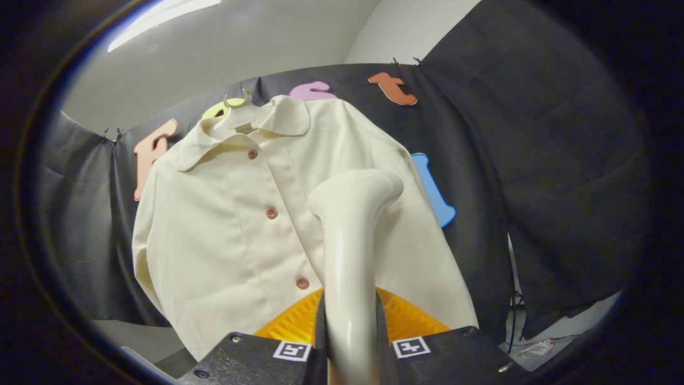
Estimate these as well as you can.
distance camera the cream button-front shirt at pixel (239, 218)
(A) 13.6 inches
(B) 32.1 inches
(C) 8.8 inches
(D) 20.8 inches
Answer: C
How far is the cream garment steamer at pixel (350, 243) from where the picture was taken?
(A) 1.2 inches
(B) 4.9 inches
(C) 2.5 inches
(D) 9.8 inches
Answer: B
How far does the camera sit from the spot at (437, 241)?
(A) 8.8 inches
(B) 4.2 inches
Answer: A
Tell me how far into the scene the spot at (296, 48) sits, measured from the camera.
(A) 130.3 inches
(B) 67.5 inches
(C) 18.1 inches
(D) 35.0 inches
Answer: B
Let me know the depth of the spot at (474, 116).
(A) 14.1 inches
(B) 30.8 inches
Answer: B
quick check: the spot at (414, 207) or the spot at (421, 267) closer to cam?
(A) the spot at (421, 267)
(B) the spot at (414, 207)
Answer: A
